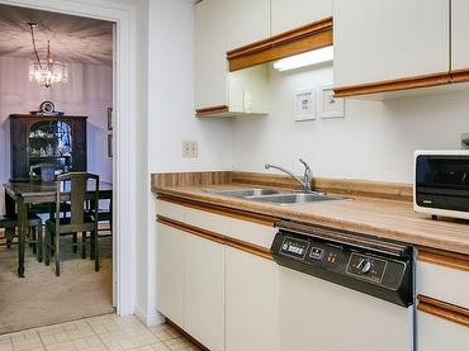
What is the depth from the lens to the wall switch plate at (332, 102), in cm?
234.8
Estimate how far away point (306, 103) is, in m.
2.52
